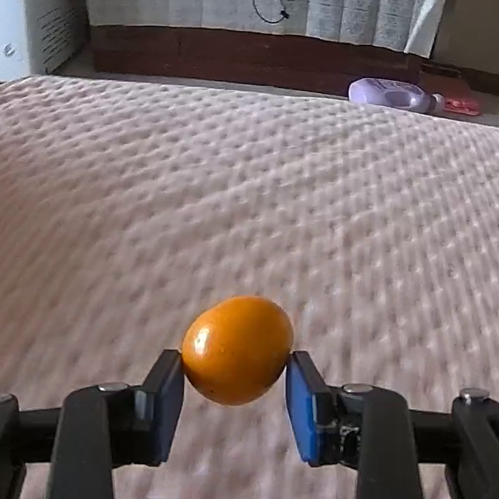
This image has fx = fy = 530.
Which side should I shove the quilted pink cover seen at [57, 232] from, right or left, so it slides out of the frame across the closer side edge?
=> Right.
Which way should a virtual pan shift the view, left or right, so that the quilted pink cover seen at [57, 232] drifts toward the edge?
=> Right.
